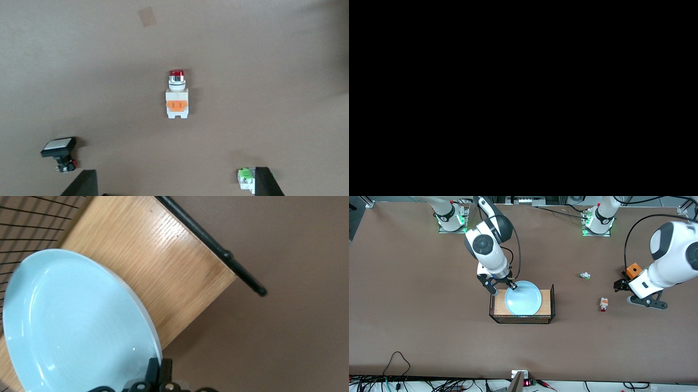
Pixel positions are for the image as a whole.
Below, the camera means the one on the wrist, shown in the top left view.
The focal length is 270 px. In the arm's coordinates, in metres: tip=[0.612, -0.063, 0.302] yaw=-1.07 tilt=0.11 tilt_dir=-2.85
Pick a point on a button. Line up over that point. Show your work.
Button: at (176, 96)
Where the gripper would land: (193, 74)
Offset right in the image: about -0.027 m
Offset up in the image: about -0.033 m
Image right, in the arm's axes = (cos(yaw), sin(yaw)) = (cos(-1.07), sin(-1.07)) = (0.480, -0.877)
Image up, in the arm's axes = (-sin(yaw), cos(yaw)) = (0.877, 0.480)
Move = offset right * image right + offset up * image up = -0.027 * (0.480, -0.877) + (-0.033) * (0.877, 0.480) = (-0.042, 0.008) m
Goal = tip + move = (0.612, -0.063) + (-0.042, 0.008) = (0.570, -0.055) m
Distance to move = sqrt((-0.042)^2 + 0.008^2) = 0.043 m
Lined up already (within 0.02 m)? 0.043 >= 0.02, so no
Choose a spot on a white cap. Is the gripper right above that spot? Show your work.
White cap: at (59, 150)
Where the gripper would land: (193, 74)
Offset right in the image: about -0.234 m
Offset up in the image: about -0.127 m
Image right, in the arm's axes = (cos(yaw), sin(yaw)) = (cos(-1.07), sin(-1.07)) = (0.480, -0.877)
Image up, in the arm's axes = (-sin(yaw), cos(yaw)) = (0.877, 0.480)
Move = offset right * image right + offset up * image up = -0.234 * (0.480, -0.877) + (-0.127) * (0.877, 0.480) = (-0.224, 0.144) m
Goal = tip + move = (0.612, -0.063) + (-0.224, 0.144) = (0.388, 0.081) m
Distance to move = sqrt((-0.224)^2 + 0.144^2) = 0.266 m
Lined up (within 0.02 m)? 0.266 >= 0.02, so no
